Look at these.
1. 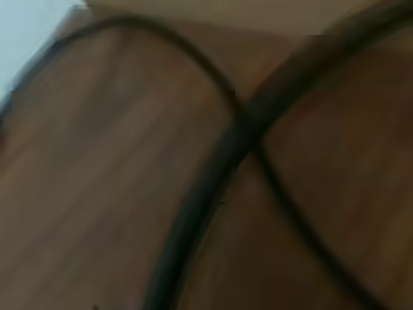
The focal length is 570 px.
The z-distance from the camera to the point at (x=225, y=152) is 0.24 metres.
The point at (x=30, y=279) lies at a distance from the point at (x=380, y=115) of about 0.17 metres.
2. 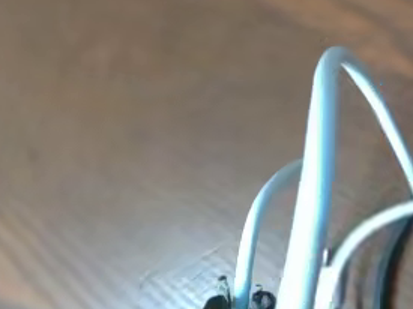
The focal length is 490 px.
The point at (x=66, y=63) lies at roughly 0.27 metres from the camera.
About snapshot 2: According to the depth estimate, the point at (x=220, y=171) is 0.22 metres from the camera.
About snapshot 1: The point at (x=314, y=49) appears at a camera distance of 0.25 metres.
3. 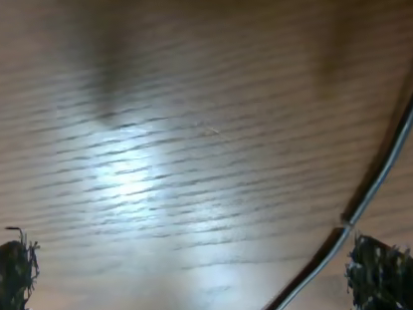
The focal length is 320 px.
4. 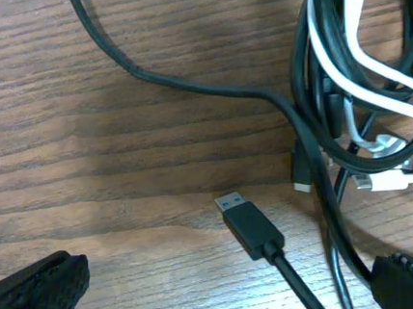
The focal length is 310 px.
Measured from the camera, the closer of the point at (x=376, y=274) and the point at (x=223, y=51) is the point at (x=376, y=274).
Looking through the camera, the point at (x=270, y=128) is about 0.15 metres away.
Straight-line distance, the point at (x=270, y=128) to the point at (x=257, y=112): 0.01 metres.
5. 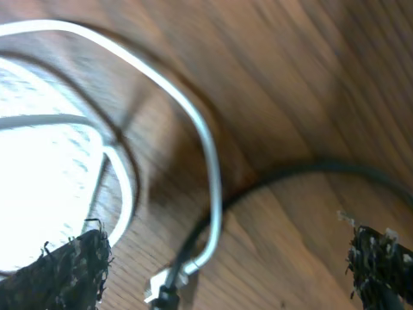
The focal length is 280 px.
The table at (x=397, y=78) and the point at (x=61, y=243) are 0.17 metres apart.
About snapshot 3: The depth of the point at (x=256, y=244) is 0.16 metres.
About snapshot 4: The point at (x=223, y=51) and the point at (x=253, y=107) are 0.03 metres apart.
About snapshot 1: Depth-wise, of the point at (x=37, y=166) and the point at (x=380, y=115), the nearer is the point at (x=380, y=115).
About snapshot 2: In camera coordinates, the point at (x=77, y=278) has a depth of 0.24 metres.
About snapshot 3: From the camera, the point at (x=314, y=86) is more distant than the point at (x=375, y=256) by 0.04 metres.
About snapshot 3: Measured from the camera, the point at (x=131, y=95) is 0.12 metres away.
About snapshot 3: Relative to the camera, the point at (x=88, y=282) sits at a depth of 0.17 metres.
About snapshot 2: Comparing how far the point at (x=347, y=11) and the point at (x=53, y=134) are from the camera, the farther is the point at (x=53, y=134).
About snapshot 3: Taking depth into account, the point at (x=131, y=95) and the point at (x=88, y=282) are 0.11 metres apart.
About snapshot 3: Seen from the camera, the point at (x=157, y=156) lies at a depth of 0.14 metres.
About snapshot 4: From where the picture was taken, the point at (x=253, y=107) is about 0.15 metres away.
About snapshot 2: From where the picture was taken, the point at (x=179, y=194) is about 0.23 metres away.
